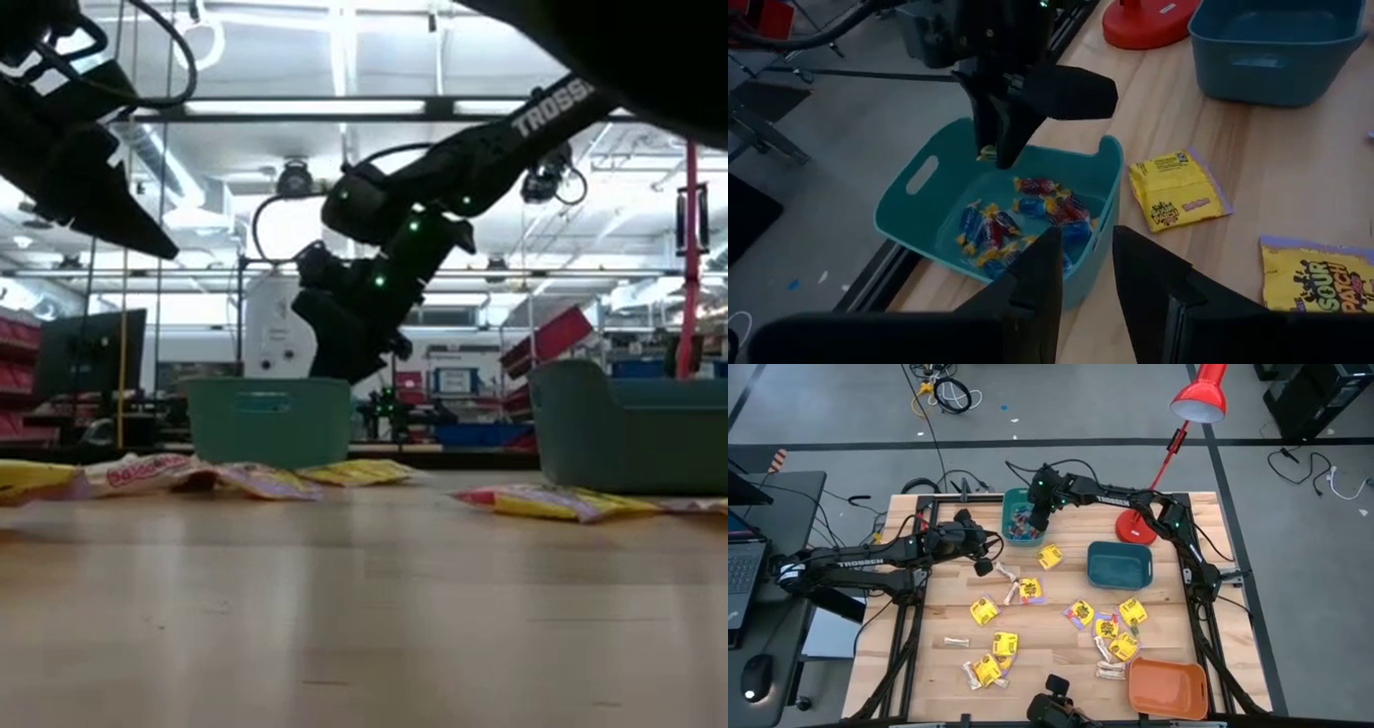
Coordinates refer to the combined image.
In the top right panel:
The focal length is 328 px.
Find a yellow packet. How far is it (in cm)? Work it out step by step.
Location: (1177, 187)
Opposite edges: (1138, 201), (1213, 179)
Span in the image = √((1213 - 1138)² + (201 - 179)²) = 78 px
Physical span ≈ 7.2 cm
Depth = focal length · physical span / span in the image = 328 · 7.2 / 78 = 30.3 cm
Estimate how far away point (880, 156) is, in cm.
198.8
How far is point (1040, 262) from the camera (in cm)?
7.7
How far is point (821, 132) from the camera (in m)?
2.390
